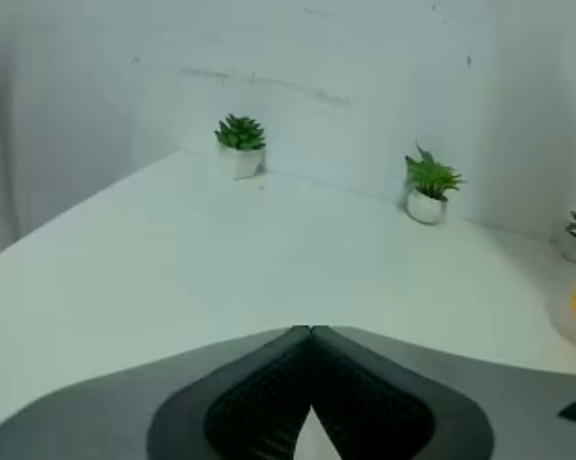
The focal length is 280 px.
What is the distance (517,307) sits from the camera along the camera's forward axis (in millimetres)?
258

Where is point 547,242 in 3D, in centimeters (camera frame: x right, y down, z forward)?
(49.6, 3.9, 42.7)

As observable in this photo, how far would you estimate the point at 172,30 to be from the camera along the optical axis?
13.66 inches

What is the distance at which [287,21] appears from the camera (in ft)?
1.077

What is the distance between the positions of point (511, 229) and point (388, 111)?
32.0 cm

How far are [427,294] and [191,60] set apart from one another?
0.438 meters

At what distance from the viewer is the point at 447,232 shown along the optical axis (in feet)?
1.261

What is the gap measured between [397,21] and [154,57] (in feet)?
1.215

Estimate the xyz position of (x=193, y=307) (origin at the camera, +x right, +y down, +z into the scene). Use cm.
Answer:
(-6.5, 5.5, 19.1)

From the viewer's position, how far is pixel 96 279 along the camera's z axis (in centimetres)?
18.5

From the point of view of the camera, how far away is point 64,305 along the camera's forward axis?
0.517 ft

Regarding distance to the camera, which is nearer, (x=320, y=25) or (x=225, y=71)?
(x=320, y=25)

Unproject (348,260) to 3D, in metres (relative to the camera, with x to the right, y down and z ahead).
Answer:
(0.062, 0.032, 0.284)

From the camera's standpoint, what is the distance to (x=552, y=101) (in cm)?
32.1

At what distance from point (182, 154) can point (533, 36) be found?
592 mm

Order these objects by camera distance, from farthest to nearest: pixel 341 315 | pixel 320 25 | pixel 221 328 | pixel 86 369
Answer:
pixel 320 25, pixel 341 315, pixel 221 328, pixel 86 369

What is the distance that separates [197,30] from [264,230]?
1.036ft

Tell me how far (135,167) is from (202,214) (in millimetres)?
256

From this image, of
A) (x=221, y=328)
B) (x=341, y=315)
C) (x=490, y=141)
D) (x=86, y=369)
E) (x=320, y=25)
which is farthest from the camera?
(x=490, y=141)

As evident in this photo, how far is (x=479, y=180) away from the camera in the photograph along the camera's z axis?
399mm

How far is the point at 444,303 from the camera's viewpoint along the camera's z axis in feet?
0.820

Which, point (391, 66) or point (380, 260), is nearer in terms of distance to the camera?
point (380, 260)

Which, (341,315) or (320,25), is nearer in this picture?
(341,315)
